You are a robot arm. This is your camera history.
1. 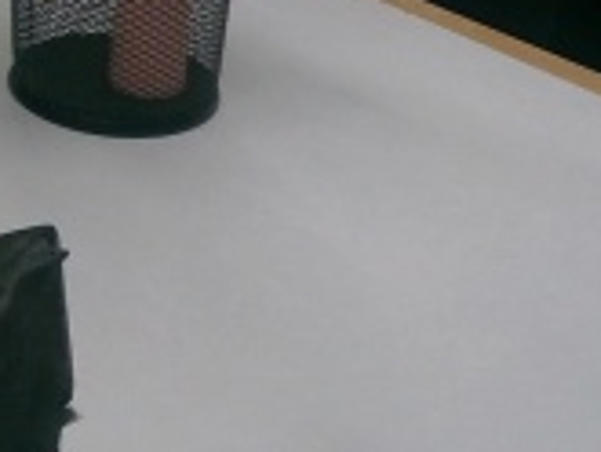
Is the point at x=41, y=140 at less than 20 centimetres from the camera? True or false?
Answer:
false
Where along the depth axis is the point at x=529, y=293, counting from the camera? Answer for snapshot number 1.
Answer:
26.3 centimetres
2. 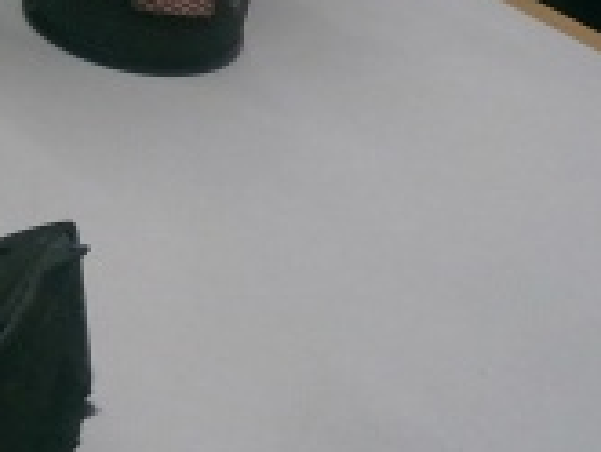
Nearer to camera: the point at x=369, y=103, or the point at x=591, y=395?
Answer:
the point at x=591, y=395
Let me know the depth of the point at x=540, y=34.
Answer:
42.1 centimetres
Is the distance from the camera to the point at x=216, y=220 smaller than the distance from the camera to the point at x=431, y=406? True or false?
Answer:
false
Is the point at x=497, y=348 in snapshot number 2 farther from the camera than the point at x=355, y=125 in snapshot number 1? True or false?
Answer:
false
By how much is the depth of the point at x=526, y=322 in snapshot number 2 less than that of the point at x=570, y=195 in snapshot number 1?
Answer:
10.2 centimetres
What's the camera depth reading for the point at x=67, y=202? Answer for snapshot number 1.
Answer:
25.8 centimetres
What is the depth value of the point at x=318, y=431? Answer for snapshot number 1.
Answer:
19.7 centimetres
